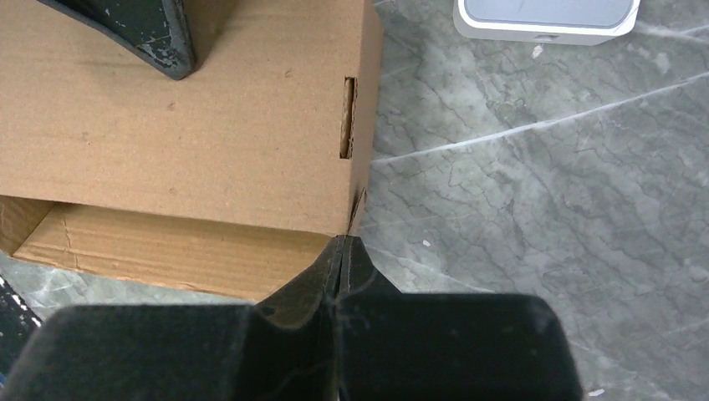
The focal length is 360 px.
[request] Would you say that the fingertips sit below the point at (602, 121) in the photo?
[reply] yes
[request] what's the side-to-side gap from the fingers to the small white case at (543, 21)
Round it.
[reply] right by 0.08 metres
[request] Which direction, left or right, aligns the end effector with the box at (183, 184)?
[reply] left
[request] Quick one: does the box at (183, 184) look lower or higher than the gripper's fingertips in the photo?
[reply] higher
